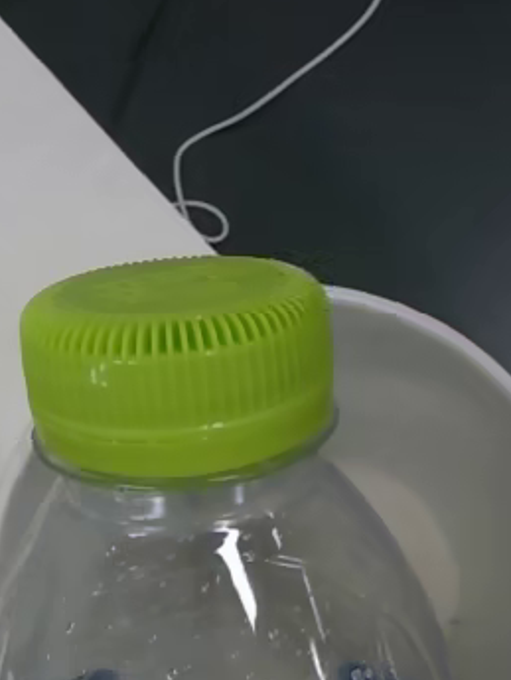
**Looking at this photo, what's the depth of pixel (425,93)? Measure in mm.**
1410 mm.

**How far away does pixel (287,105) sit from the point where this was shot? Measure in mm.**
1454 mm.

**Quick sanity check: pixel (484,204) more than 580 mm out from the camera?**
Yep.

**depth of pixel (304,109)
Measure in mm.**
1444 mm.

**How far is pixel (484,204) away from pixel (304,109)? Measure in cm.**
36 cm.

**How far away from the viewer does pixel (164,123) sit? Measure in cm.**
149 cm.

